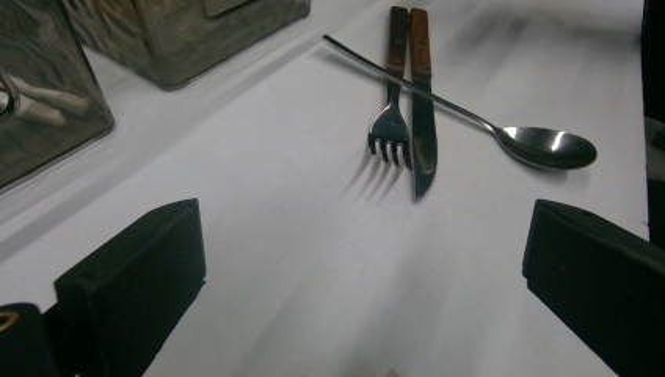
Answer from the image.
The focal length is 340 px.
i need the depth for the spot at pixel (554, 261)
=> Around 76 mm.
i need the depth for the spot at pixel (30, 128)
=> Around 146 mm.
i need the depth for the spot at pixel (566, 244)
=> Around 72 mm.
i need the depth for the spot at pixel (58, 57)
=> Around 144 mm.
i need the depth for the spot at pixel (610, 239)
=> Around 64 mm.
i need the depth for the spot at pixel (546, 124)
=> Around 227 mm.
